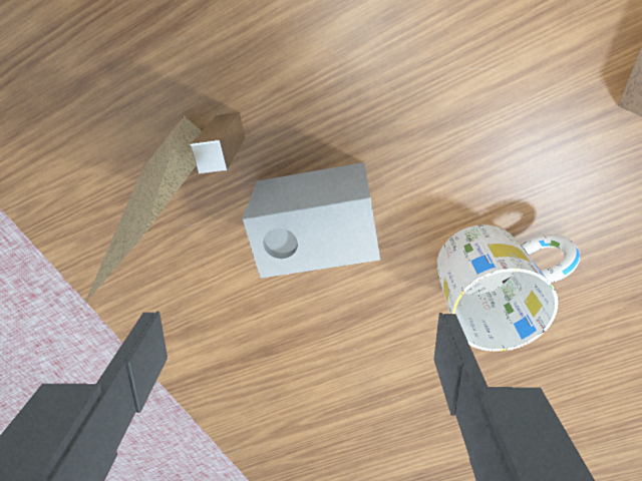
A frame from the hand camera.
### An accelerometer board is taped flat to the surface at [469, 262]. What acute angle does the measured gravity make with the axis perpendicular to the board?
89°

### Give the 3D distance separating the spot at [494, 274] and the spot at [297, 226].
0.190 m

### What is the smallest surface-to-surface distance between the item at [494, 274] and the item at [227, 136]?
0.180 m

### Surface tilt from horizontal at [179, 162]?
90°

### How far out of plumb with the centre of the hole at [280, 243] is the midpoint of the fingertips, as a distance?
0.059 m

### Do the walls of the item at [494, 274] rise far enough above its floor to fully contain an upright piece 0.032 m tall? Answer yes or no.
yes

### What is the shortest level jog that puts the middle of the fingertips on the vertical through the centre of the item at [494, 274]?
0.171 m

